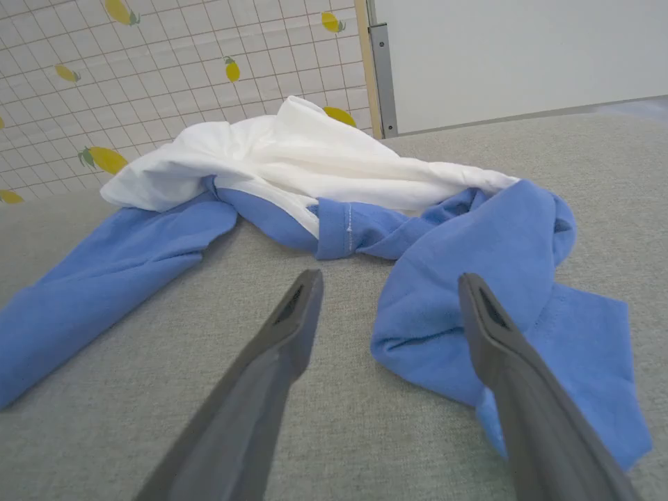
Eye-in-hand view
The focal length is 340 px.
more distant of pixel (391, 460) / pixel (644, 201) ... pixel (644, 201)
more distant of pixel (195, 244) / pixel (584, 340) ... pixel (195, 244)
